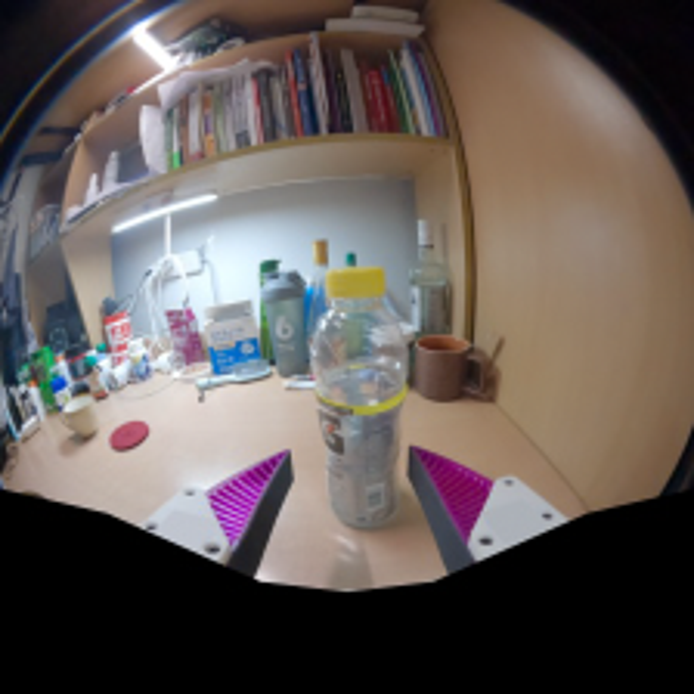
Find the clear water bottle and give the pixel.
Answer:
(360, 398)

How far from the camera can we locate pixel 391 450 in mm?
202

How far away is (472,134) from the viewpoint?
0.33 meters

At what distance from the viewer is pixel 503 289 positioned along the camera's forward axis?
0.37 m

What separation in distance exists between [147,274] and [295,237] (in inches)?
19.74

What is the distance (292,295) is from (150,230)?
694 millimetres

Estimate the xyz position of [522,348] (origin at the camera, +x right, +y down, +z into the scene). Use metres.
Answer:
(0.254, 0.005, 0.339)

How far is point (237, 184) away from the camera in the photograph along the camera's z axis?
53.7cm

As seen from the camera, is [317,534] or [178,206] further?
[178,206]

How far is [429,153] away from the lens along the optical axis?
0.43 meters

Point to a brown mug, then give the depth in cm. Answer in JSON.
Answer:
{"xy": [441, 367], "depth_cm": 43.1}

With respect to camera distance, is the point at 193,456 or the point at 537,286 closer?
the point at 537,286

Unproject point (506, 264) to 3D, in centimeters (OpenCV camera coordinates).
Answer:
(24.2, -12.4, 35.1)

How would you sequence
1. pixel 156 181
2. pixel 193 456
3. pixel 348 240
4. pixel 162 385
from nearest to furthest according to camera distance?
pixel 193 456
pixel 156 181
pixel 162 385
pixel 348 240

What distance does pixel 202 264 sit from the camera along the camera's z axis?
0.77m

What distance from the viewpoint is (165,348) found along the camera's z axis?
68.5cm

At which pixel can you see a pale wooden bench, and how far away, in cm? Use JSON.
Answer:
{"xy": [218, 435], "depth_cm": 37.8}

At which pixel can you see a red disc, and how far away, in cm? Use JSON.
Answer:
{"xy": [128, 435], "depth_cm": 33.7}

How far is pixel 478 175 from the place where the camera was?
36.1cm

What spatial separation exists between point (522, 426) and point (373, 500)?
0.27 meters

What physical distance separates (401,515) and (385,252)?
2.411 feet
